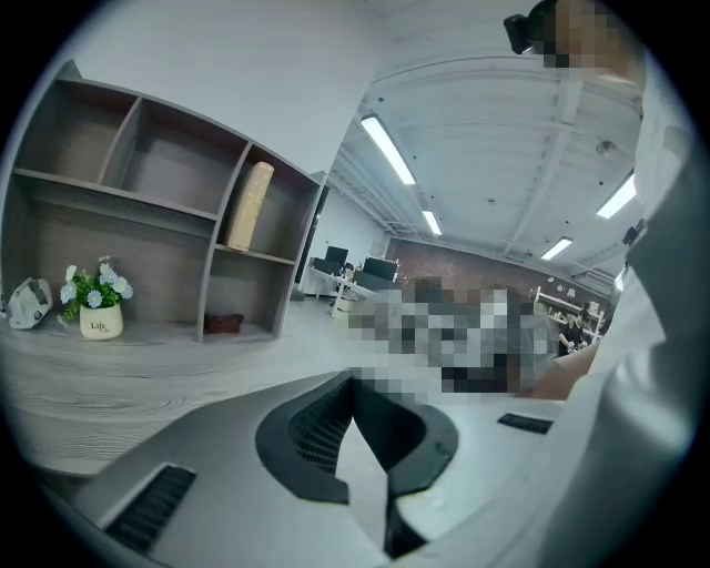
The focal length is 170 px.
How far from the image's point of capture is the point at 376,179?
9.751 feet

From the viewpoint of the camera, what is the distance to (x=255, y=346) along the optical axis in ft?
1.505

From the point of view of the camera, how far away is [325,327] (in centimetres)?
258.1

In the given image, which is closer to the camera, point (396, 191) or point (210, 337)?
point (210, 337)

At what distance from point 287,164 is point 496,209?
3585 millimetres

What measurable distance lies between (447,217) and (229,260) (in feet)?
14.111

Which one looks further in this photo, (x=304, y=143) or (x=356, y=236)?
(x=356, y=236)

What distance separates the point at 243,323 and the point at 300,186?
55.0 centimetres

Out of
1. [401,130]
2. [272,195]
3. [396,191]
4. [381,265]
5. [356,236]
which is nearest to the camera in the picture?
[272,195]

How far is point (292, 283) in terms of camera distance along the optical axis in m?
0.545

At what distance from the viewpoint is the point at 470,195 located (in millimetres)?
2432

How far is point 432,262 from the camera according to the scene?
189.84 inches

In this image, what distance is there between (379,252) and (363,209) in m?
1.613

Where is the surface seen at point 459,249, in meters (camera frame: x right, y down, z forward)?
(3.041, -0.993, 4.443)

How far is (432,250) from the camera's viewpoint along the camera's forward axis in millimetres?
4859

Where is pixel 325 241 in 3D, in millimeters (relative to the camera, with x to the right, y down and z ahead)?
(-718, -953, 3752)

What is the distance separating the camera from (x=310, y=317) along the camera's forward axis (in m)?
2.782

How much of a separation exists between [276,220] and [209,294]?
13.71 inches

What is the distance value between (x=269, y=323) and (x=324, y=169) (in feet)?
2.237

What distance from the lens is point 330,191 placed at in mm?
3448

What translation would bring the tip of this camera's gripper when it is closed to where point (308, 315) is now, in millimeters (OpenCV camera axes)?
(-851, 531, 2747)

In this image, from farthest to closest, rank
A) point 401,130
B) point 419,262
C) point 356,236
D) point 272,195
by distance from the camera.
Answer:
point 419,262, point 356,236, point 401,130, point 272,195

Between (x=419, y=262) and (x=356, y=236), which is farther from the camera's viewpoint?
(x=419, y=262)

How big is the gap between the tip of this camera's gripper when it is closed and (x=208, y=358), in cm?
46.0

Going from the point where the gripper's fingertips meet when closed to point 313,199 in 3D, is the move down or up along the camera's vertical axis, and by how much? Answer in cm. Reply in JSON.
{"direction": "up", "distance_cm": 33.3}

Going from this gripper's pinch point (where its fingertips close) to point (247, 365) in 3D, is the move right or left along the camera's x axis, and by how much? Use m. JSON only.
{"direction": "left", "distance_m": 0.294}

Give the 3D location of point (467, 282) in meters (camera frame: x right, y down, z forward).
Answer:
(3.131, -0.007, 4.232)
